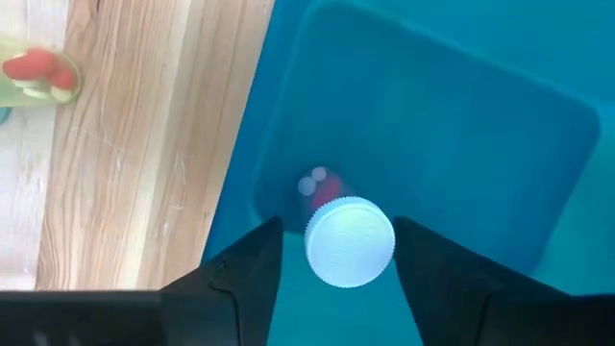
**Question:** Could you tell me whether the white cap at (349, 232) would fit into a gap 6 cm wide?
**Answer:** Yep.

